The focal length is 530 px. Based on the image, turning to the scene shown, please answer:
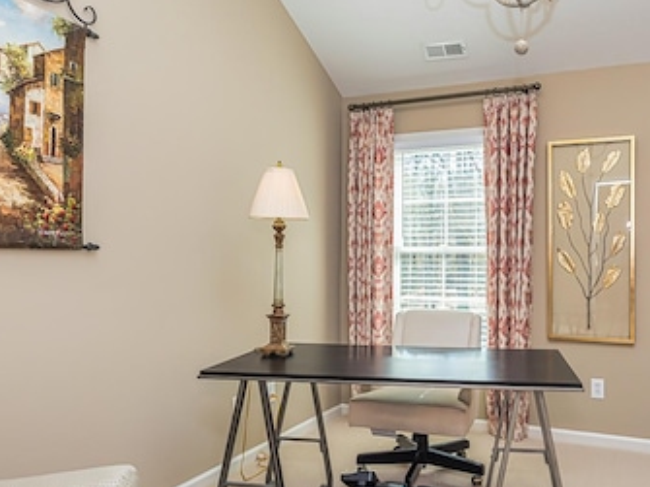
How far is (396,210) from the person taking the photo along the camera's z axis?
13.9ft

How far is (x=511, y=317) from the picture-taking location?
11.6 ft

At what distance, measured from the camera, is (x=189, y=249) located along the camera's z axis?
2.92 meters

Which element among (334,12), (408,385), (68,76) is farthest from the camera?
(334,12)

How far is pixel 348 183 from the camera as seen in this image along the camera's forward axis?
429 centimetres

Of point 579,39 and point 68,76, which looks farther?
point 579,39

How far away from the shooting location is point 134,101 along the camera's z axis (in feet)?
8.87

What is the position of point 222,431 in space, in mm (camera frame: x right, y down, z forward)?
(-544, 1064, 3073)

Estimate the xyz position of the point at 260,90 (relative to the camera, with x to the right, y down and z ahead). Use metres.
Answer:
(-0.35, -0.93, 3.46)

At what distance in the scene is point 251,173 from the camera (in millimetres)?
3346

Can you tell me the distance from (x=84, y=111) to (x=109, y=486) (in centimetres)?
158

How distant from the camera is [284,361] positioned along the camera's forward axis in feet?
8.30

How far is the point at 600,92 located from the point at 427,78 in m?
1.24

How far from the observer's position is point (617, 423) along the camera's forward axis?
3150mm

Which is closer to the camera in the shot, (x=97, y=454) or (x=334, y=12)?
(x=97, y=454)

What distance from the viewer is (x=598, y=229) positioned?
10.8 feet

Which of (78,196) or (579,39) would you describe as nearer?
(78,196)

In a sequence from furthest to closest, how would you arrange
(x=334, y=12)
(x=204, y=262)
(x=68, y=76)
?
(x=334, y=12) → (x=204, y=262) → (x=68, y=76)

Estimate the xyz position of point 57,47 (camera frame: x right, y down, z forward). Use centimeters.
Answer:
(-102, -76, 240)

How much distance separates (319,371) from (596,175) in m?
2.37

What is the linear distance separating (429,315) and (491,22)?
190 cm

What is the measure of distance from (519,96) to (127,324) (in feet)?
9.24

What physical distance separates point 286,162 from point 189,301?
1.22 metres
